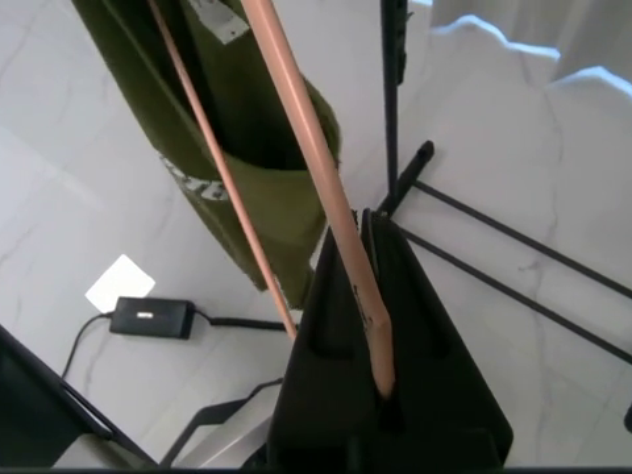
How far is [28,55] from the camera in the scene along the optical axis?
1.58 meters

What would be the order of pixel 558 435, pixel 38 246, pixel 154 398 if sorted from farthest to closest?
pixel 38 246 > pixel 154 398 > pixel 558 435

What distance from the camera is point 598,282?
0.99 meters

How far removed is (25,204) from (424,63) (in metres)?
1.32

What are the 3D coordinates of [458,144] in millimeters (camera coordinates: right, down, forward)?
(406, -264, 1196)

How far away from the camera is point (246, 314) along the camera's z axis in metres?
1.10

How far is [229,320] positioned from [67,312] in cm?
45.9

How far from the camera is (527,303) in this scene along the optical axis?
100.1 cm

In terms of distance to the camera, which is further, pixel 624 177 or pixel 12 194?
pixel 12 194

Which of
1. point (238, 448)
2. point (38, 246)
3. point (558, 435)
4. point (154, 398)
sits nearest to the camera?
point (238, 448)

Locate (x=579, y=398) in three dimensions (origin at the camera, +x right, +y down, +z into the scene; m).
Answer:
(0.584, 0.357, 0.914)

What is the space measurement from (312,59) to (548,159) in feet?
2.59

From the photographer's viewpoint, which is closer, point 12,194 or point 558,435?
point 558,435

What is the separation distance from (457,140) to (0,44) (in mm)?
1734

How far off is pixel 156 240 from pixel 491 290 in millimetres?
915

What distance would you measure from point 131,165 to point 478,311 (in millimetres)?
1098

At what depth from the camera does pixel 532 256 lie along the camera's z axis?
1043 millimetres

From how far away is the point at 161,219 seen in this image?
1.24 meters

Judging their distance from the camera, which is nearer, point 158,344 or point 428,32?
point 158,344

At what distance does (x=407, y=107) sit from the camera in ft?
4.17

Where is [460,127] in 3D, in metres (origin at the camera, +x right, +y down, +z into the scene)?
(0.418, -0.319, 1.217)

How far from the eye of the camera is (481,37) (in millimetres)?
1326

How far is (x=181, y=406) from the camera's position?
1.02 m
